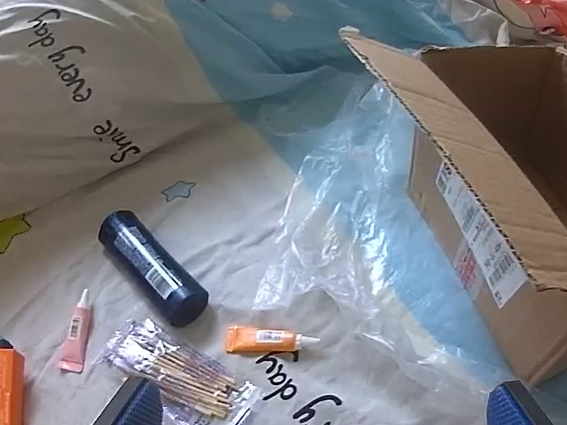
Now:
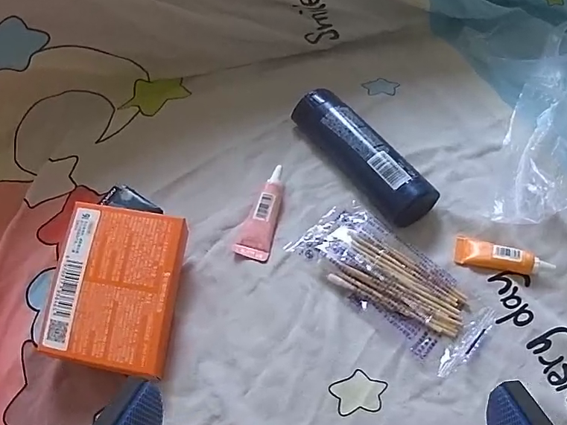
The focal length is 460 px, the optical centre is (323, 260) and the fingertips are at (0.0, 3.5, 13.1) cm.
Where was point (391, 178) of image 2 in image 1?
[163, 288]
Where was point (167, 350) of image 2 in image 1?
out of view
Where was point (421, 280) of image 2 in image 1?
[193, 371]
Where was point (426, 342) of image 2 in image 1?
[200, 424]
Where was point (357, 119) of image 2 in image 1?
[145, 234]
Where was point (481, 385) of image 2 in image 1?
out of view
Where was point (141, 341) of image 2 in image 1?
out of view
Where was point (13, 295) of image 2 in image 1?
out of view
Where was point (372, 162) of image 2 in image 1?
[149, 276]
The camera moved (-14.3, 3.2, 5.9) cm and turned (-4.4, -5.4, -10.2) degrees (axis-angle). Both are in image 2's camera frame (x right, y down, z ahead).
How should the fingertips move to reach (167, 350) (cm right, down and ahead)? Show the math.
Match in image 1: out of view, so can't triangulate
Estimated depth ≈ 26.6 cm
Right of the camera ≈ -9.6 cm
Down from the camera ≈ 5.5 cm
Offset = (right, down, depth) − fingertips = (-9.6, 5.5, 26.6) − (0.0, 3.5, 13.1) = (-9.6, 2.0, 13.5) cm
Between the fingers? no
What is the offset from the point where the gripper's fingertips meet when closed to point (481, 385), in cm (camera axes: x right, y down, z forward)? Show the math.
Match in image 1: out of view, so can't triangulate
Estimated depth ≈ 26.2 cm
Right of the camera ≈ 9.7 cm
Down from the camera ≈ 7.7 cm
Offset = (right, down, depth) − fingertips = (9.7, 7.7, 26.2) − (0.0, 3.5, 13.1) = (9.7, 4.2, 13.1) cm
Between the fingers? no
